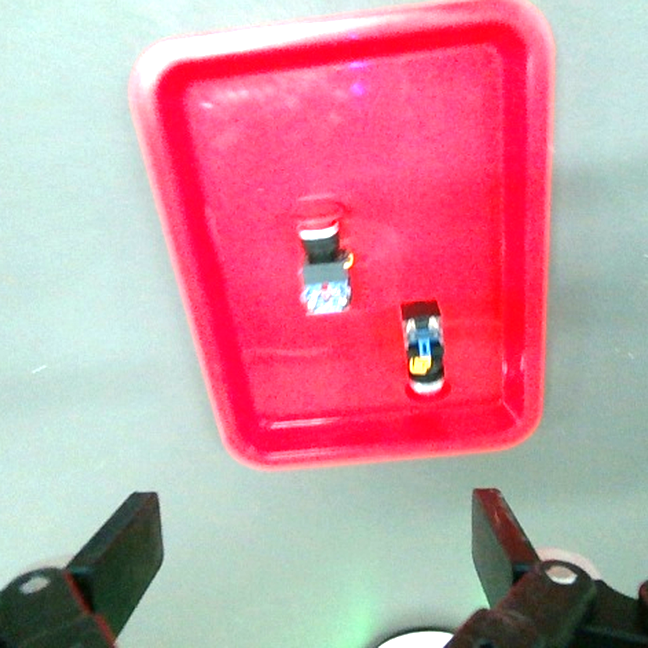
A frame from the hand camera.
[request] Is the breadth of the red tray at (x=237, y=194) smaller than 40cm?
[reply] Yes
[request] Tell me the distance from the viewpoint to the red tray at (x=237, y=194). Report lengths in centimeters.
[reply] 38.9
